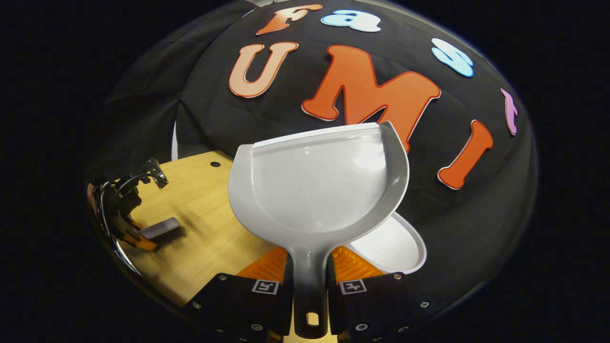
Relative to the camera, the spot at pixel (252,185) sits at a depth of 18.0cm.
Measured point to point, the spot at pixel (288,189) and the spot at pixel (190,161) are 57.7cm apart.
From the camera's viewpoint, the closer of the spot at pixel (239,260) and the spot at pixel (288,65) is the spot at pixel (239,260).
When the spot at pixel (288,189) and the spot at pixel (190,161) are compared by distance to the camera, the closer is the spot at pixel (288,189).
